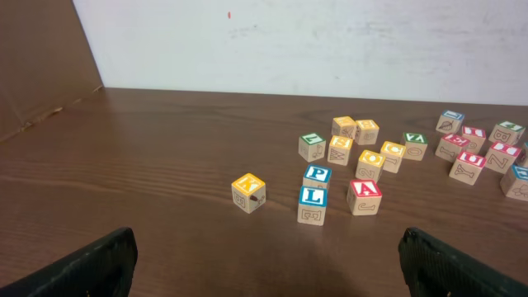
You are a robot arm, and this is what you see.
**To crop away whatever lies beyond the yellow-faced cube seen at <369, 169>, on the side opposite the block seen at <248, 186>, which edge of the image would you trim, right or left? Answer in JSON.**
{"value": "right"}

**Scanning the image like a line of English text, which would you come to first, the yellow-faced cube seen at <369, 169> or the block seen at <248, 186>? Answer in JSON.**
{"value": "the block"}

